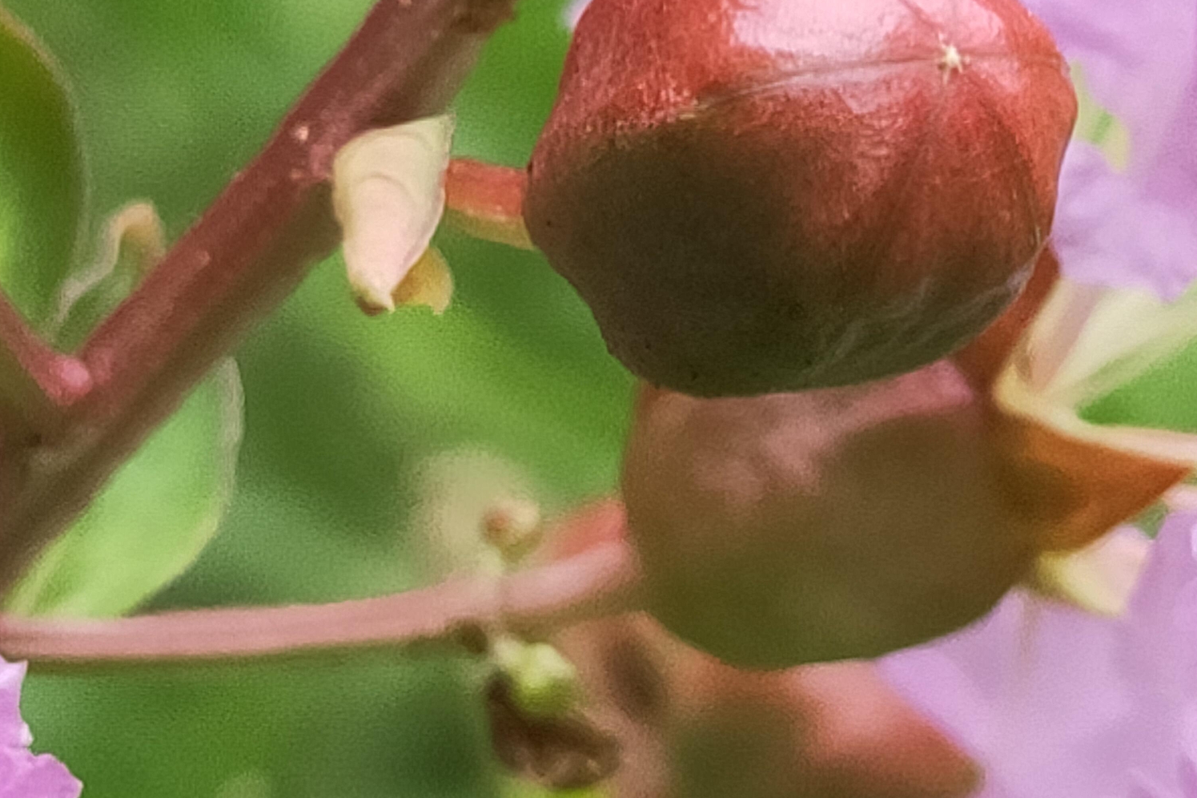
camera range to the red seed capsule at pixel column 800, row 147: 2.0 inches
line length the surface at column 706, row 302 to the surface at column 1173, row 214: 0.5 inches
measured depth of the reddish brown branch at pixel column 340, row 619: 2.5 inches
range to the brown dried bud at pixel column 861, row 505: 2.4 inches
